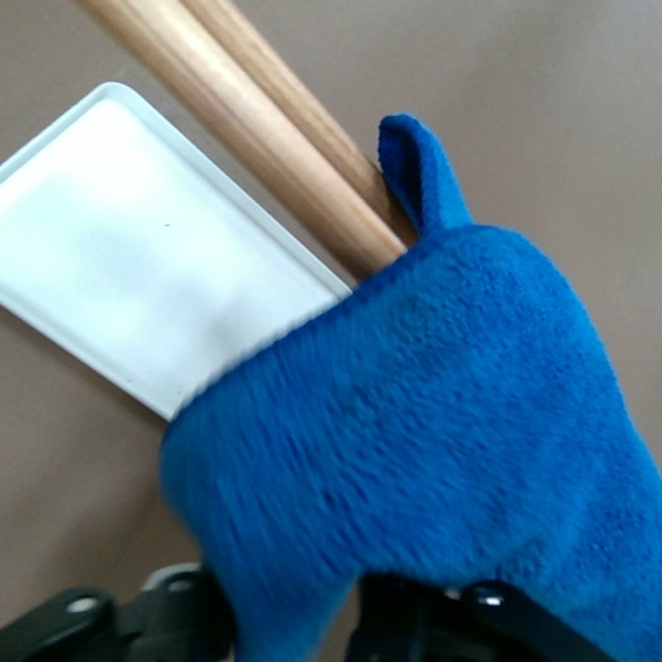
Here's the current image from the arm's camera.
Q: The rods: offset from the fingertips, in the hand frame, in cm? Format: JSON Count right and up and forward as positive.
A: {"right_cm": -0.5, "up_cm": 11.0, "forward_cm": -4.3}
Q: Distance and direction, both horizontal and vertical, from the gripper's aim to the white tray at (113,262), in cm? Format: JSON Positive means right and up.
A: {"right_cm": -8.1, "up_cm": 8.8}
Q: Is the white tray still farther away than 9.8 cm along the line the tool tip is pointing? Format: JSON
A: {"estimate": false}
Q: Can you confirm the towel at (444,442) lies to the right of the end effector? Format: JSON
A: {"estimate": true}
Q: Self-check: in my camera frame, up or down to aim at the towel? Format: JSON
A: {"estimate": "up"}
